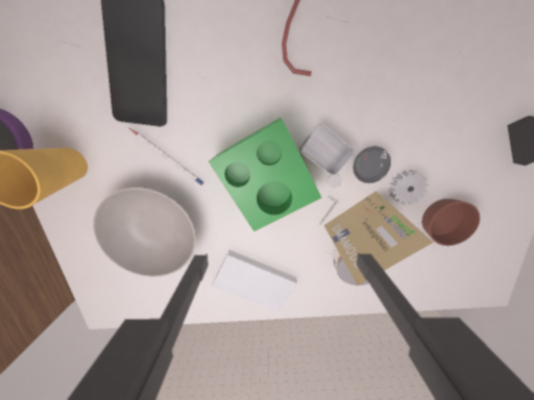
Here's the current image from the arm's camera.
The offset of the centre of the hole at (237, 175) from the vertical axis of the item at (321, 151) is 13 cm.
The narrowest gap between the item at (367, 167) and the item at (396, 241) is 2 cm.
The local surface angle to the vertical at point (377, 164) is 89 deg.
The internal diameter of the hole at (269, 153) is 3 cm.
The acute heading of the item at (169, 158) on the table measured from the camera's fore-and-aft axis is 50 deg.
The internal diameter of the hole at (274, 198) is 5 cm.
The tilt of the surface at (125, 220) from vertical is 56 deg.
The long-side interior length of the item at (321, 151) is 6 cm.
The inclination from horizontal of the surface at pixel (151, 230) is 0 deg.
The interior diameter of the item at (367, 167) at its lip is 6 cm.
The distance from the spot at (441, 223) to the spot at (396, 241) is 16 cm.
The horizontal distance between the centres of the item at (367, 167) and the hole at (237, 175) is 20 cm.
